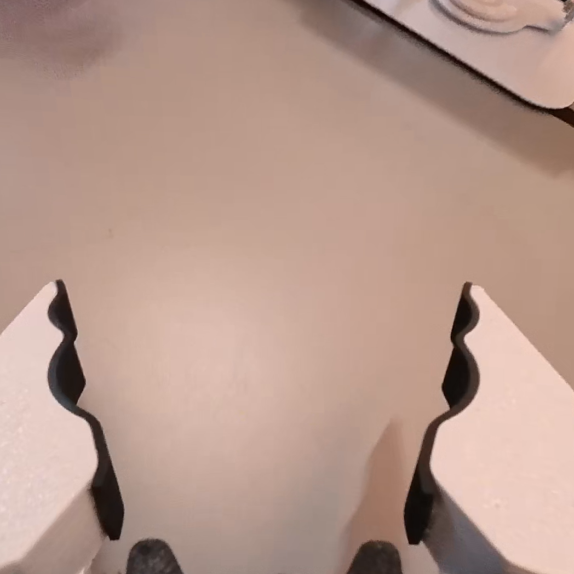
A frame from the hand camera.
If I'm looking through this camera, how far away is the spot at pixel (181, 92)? Roughly 28.4 cm.
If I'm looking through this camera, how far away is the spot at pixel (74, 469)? Roughly 6.7 cm.
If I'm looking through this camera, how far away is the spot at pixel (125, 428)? Roughly 17.3 cm.
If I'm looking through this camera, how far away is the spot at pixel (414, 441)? Roughly 19.5 cm.
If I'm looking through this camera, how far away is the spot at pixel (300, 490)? Roughly 17.5 cm.
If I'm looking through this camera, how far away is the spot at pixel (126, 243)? Roughly 21.9 cm.
